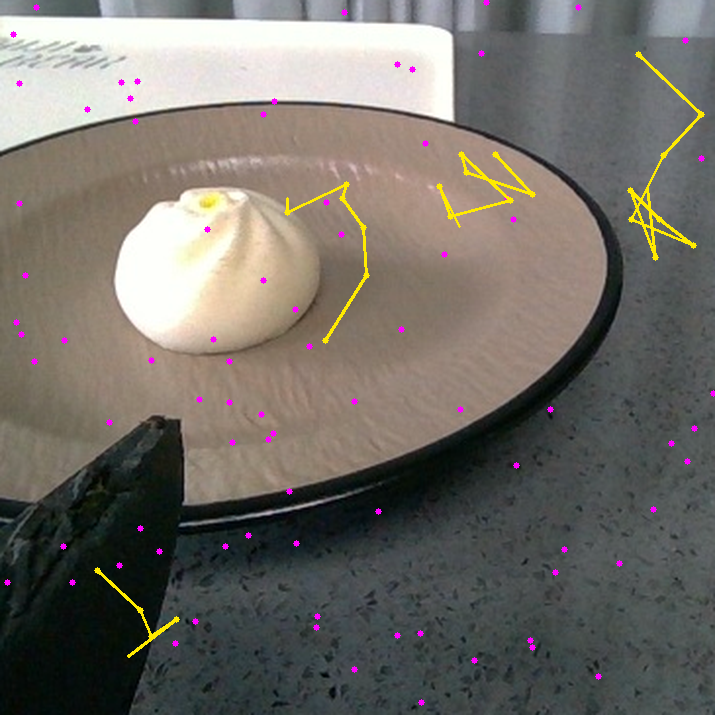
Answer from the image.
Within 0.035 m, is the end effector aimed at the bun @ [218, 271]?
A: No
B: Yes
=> A: No
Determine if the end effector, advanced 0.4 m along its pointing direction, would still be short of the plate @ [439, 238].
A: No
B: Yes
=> A: No
